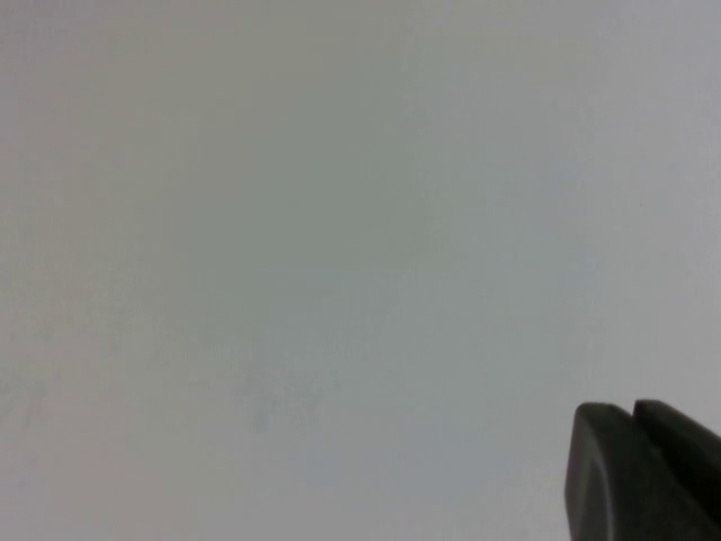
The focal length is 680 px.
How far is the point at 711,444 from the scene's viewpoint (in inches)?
3.68

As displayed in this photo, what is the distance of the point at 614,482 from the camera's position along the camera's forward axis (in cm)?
8.4

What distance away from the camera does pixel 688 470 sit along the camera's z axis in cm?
8.9

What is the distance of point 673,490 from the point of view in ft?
0.27

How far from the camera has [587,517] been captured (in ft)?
0.33

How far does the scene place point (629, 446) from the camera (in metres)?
0.09

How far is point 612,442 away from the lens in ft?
0.31
